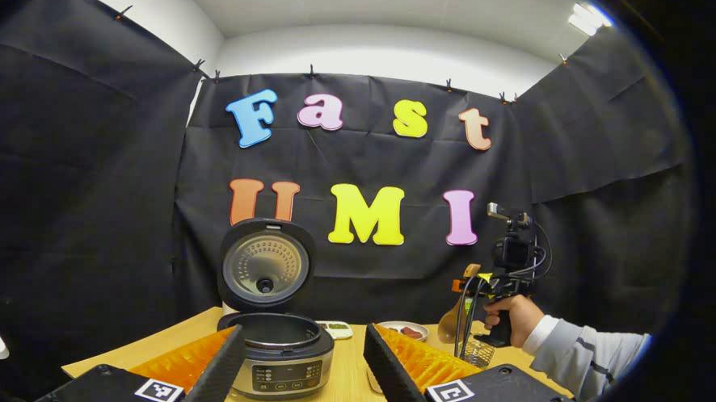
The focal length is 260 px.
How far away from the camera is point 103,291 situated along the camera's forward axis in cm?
51.2

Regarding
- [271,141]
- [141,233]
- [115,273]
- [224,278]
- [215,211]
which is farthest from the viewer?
[271,141]

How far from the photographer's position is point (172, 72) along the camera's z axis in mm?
839

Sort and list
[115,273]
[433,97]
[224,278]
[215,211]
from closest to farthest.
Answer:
[224,278]
[115,273]
[215,211]
[433,97]

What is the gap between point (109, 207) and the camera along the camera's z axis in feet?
1.964

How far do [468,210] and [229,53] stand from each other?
219.0cm

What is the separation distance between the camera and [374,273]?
1.122m

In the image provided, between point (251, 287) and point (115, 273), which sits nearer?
point (251, 287)

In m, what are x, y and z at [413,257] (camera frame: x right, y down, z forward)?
(0.266, 0.296, 1.162)

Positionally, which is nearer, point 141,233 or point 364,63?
point 141,233

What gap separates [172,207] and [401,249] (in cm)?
107.3

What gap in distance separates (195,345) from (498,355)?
0.842 meters

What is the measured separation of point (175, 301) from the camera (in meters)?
0.866

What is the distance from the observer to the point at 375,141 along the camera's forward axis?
49.21 inches

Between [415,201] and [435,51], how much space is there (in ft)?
4.512

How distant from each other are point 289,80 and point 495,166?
122.2cm

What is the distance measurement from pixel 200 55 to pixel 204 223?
1.600m

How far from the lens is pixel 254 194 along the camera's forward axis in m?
1.093

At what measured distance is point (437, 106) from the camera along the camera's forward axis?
52.95 inches

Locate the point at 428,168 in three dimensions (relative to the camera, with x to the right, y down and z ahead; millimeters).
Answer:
(361, -189, 1262)

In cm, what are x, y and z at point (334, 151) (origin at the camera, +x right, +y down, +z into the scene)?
(-10.6, -27.2, 121.6)

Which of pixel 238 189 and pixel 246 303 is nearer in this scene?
pixel 246 303

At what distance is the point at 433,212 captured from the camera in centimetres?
121.9
